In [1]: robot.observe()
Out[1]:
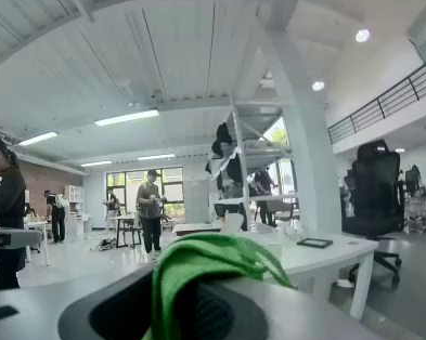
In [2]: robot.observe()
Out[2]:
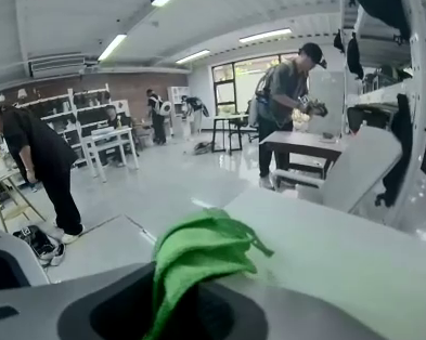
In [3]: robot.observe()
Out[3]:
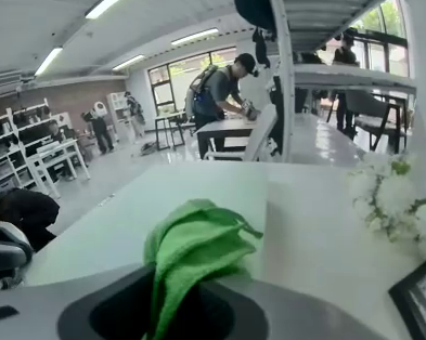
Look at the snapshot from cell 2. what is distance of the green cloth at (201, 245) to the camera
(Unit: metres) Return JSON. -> {"value_m": 0.09}
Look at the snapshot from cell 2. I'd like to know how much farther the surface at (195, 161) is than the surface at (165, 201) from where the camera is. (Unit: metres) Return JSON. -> {"value_m": 1.22}
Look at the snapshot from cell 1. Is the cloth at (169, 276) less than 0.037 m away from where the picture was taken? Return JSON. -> {"value": false}
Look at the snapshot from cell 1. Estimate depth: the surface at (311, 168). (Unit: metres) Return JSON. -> {"value_m": 1.17}
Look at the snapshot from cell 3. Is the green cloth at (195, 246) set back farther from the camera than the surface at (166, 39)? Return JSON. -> {"value": false}
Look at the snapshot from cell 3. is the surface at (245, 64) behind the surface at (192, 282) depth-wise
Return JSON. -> {"value": true}
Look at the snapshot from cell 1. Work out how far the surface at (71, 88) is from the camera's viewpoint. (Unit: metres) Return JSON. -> {"value_m": 1.83}
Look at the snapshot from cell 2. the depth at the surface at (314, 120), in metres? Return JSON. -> {"value_m": 4.07}
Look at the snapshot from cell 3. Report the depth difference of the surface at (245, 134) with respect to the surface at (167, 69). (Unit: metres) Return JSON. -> {"value_m": -3.17}
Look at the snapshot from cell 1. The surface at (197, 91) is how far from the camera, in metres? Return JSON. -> {"value_m": 2.76}
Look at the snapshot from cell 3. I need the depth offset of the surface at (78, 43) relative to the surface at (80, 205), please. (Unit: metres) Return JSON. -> {"value_m": 0.56}
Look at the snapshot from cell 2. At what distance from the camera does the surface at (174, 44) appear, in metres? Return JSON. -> {"value_m": 3.72}
